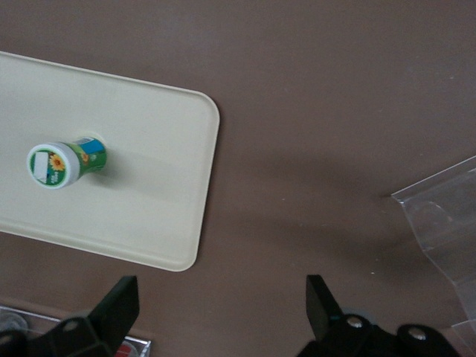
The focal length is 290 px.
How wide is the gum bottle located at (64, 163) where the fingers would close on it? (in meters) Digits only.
0.049

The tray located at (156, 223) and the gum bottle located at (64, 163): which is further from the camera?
tray

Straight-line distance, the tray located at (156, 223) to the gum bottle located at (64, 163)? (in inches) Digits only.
5.9

